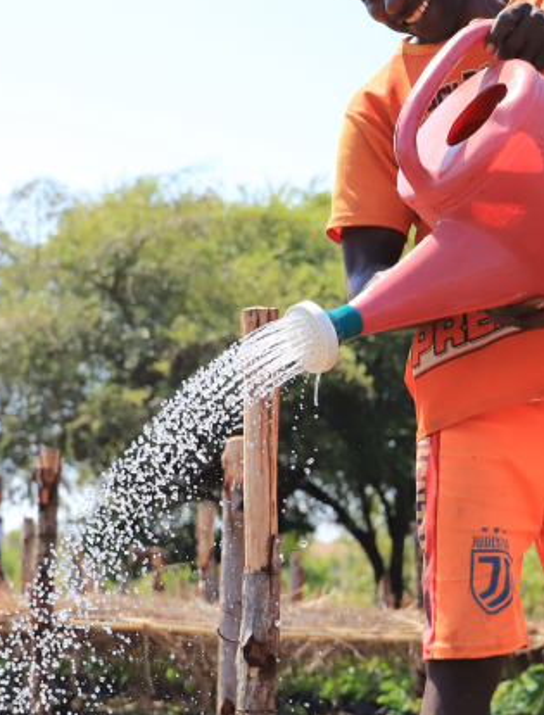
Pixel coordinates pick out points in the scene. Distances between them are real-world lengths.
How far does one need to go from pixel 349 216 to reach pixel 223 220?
609 inches

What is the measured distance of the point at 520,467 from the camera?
7.65ft

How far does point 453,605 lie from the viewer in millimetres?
2280

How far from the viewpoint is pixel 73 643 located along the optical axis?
595cm

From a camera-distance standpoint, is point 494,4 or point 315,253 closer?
point 494,4

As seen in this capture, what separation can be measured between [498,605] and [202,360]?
41.6 ft

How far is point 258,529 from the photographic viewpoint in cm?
361

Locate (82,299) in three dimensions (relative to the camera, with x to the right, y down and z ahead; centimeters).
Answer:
(-249, -76, 1616)

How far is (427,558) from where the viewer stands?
7.73 ft

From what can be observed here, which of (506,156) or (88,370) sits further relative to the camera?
(88,370)

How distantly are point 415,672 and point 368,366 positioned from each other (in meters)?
8.01

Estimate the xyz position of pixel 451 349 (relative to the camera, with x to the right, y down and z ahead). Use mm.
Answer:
(345, -15, 2395)

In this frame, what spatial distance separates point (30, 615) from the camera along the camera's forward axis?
230 inches

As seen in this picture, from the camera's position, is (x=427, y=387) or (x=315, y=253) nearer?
(x=427, y=387)

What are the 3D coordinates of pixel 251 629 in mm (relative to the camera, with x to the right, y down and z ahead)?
(-61, 793, 3605)

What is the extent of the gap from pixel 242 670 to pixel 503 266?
1841mm

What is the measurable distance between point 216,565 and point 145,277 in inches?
270

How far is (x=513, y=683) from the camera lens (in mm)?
7325

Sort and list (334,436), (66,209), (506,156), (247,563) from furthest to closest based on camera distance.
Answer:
(66,209) > (334,436) > (247,563) > (506,156)

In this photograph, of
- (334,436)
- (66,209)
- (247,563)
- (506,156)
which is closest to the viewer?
(506,156)

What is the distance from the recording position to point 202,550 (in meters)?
9.45

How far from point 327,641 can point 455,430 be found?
15.8 ft

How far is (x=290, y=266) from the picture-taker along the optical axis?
57.2 feet
